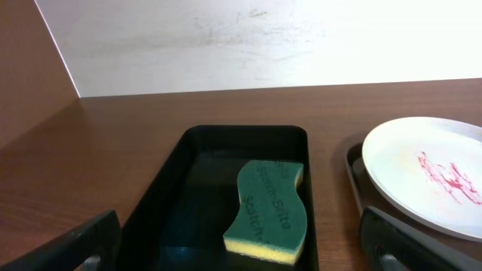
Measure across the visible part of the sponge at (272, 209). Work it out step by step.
Real size ≈ 6.6 cm
Edge pixels: (240, 203), (305, 216)
Size in the image = √((305 - 240)² + (216 - 203)²) = 66 px
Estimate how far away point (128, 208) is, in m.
0.32
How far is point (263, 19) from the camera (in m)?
0.54
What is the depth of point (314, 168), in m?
0.35
